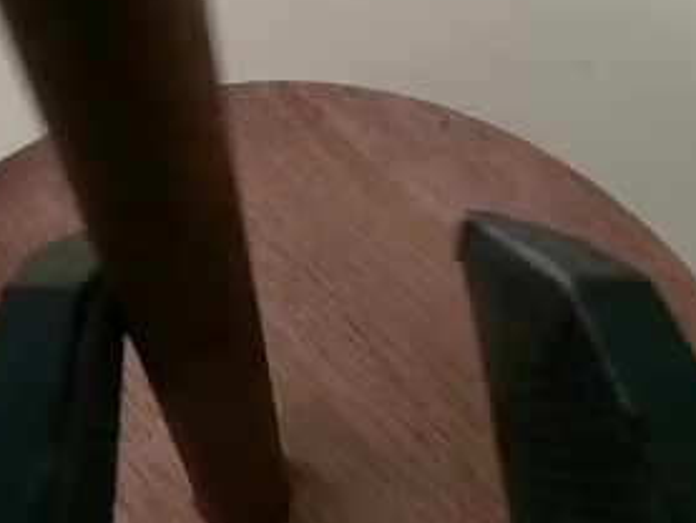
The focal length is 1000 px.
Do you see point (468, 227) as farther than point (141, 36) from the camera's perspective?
Yes

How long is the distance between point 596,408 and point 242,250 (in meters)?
0.028

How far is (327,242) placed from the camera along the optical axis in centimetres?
16.0

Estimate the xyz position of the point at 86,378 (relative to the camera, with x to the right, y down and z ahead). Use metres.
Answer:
(-0.019, 0.009, 0.071)

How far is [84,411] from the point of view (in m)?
0.070

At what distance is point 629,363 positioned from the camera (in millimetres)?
72

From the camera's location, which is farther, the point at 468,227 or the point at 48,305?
the point at 468,227

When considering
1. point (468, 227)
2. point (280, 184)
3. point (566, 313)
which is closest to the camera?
point (566, 313)

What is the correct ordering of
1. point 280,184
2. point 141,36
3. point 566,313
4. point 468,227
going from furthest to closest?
point 280,184 → point 468,227 → point 566,313 → point 141,36

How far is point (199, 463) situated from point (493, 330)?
0.115 feet

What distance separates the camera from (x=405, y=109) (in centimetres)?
17.2

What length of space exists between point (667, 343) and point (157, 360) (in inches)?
1.58

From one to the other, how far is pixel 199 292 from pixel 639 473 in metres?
0.033

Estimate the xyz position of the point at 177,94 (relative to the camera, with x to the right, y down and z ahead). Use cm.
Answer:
(-1.1, -1.0, 6.1)

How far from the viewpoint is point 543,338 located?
0.083 metres

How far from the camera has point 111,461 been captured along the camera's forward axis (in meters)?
0.084

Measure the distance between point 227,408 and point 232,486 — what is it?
0.021 m

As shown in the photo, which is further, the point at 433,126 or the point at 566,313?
the point at 433,126

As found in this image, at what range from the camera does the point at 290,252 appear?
0.160 m

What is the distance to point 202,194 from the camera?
0.224 ft

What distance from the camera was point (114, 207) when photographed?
66 mm

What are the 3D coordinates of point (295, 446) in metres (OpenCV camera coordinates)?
(-0.007, 0.025, 0.138)
